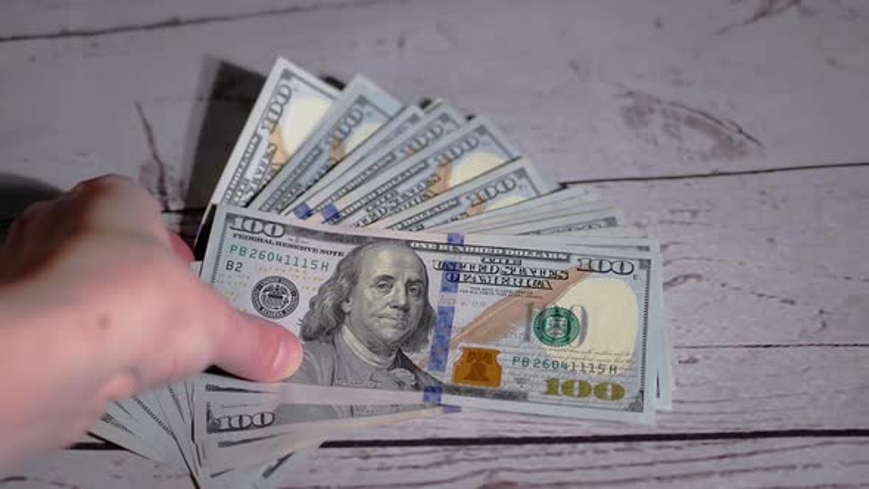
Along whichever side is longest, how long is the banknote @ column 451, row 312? 154 mm.
